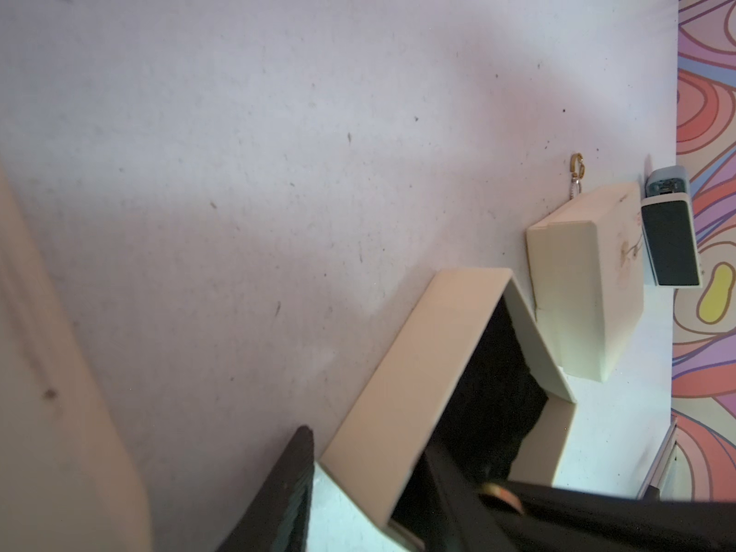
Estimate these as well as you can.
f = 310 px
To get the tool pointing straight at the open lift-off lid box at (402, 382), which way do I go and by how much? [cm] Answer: right: 1.4 centimeters, then up: 0.9 centimeters
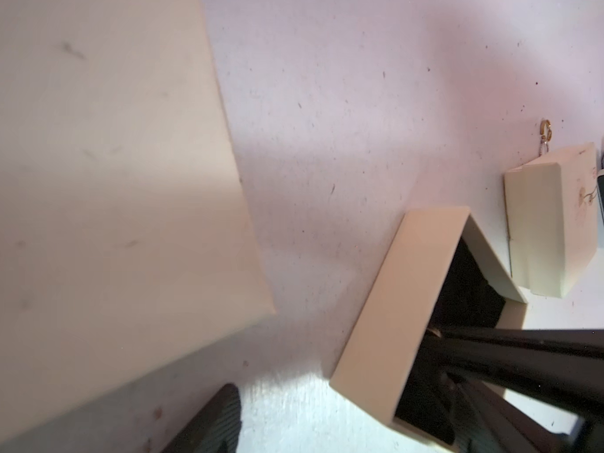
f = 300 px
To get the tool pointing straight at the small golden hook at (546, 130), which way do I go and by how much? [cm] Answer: right: 18.1 centimeters, then up: 4.7 centimeters
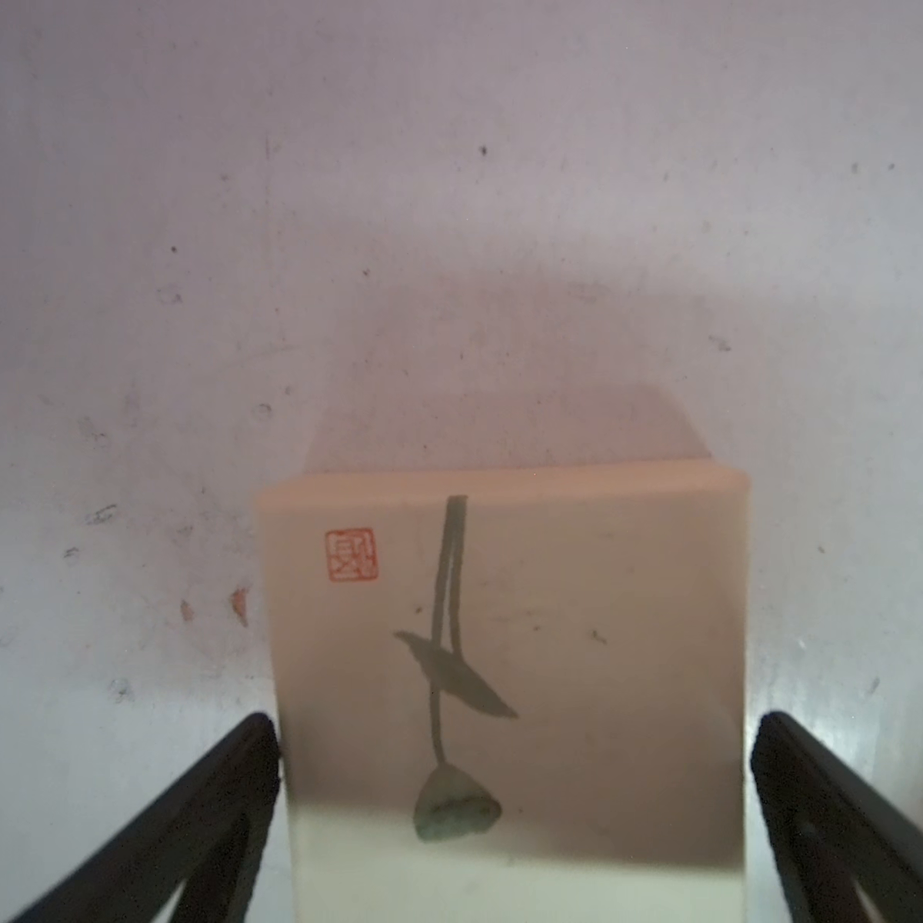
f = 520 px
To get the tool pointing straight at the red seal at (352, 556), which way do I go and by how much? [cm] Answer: left: 2.7 centimeters, then up: 3.4 centimeters
